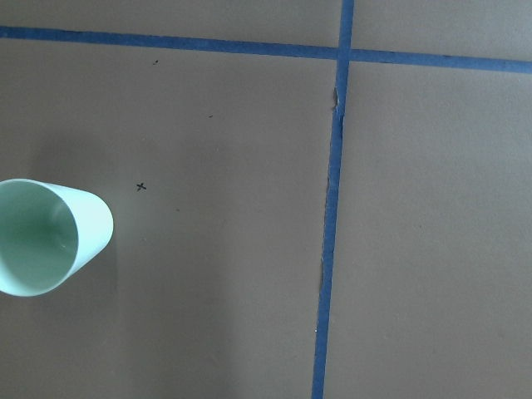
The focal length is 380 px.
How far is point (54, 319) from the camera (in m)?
0.336
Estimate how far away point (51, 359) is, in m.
0.337
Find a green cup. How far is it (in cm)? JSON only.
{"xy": [56, 228], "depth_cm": 32.8}
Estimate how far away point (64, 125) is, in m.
0.327
